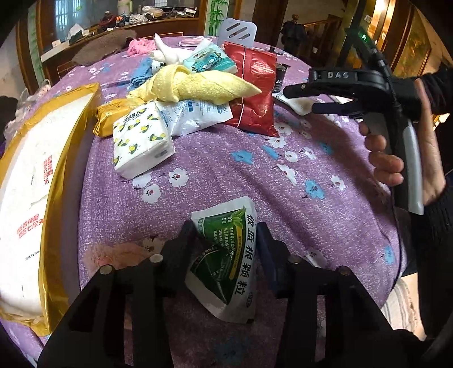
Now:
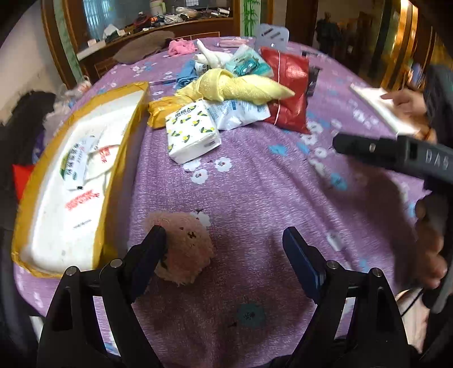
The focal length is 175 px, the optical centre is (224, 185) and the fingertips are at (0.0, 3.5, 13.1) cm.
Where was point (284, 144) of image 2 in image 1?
[249, 149]
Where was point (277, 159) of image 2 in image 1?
[242, 168]
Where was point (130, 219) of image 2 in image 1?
[78, 251]
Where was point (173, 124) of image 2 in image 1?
[120, 132]
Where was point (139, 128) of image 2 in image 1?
[84, 138]
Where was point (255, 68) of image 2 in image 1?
[217, 64]
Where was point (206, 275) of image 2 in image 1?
[171, 314]
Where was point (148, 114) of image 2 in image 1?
[95, 121]
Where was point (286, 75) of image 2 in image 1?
[251, 72]
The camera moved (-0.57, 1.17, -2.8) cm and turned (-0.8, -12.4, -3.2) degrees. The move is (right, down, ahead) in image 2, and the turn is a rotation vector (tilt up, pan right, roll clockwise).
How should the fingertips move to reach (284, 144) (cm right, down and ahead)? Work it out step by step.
Match in image 1: (249, 149)
Lens distortion: small
Without the rotation = (249, 149) rotated by (0.8, 12.4, 3.2) degrees = (292, 147)
Parallax in x = 292 - 284 = 8 px, too small to triangulate
Estimated depth ≈ 18.2 cm
Right of the camera ≈ 6.6 cm
Down from the camera ≈ -4.6 cm
From the fingertips = (right, down, depth) - fingertips = (6.6, -4.6, 18.2) - (0.0, 3.5, 13.1) = (6.6, -8.1, 5.1) cm
Would the fingertips close on that exact spot? no
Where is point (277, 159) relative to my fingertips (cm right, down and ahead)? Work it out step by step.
Match in image 1: (242, 168)
Lens distortion: small
Without the rotation = (242, 168) rotated by (0.8, 12.4, 3.2) degrees = (283, 167)
Parallax in y = 167 - 159 = 8 px, too small to triangulate
Estimated depth ≈ 17.5 cm
Right of the camera ≈ 5.5 cm
Down from the camera ≈ -2.7 cm
From the fingertips = (right, down, depth) - fingertips = (5.5, -2.7, 17.5) - (0.0, 3.5, 13.1) = (5.5, -6.2, 4.4) cm
Would the fingertips close on that exact spot? no
